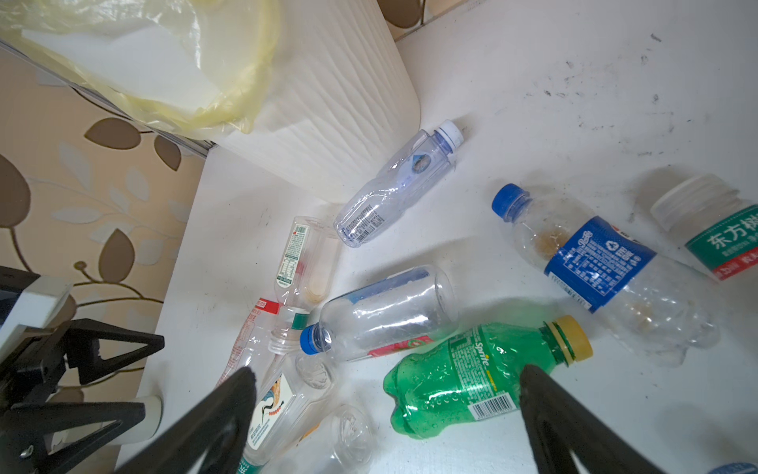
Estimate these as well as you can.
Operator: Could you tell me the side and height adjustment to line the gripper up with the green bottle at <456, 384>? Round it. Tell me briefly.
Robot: Just 5 centimeters right and 10 centimeters down.
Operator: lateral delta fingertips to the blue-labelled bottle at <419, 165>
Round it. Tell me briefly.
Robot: 4 centimeters right, more or less.
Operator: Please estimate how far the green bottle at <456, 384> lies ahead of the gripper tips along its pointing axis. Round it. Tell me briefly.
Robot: That'd be 7 centimeters.
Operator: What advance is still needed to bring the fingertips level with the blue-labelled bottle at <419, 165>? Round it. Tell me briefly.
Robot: Something like 24 centimeters.
